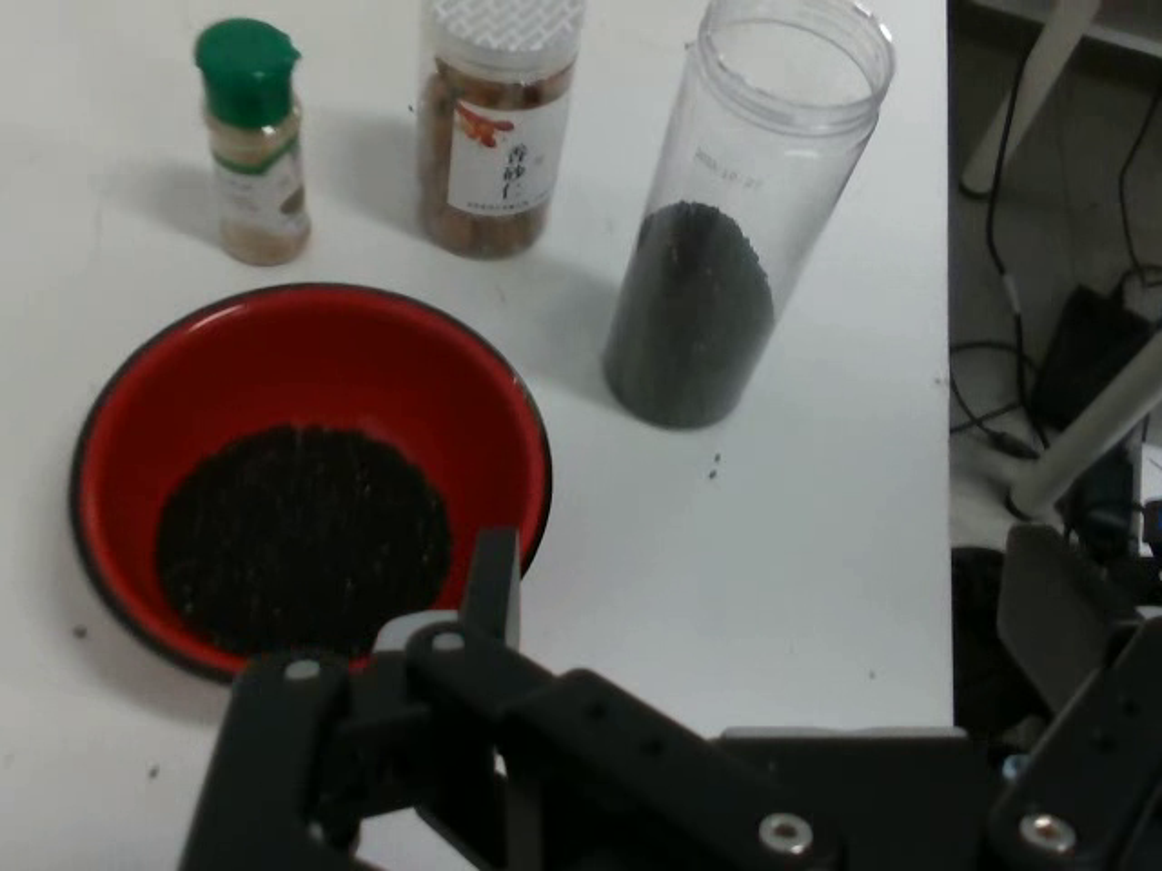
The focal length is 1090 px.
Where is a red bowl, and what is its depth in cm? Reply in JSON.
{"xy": [434, 391], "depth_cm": 41.8}
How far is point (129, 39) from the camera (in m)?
0.542
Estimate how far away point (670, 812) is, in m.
0.097
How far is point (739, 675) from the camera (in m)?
0.412
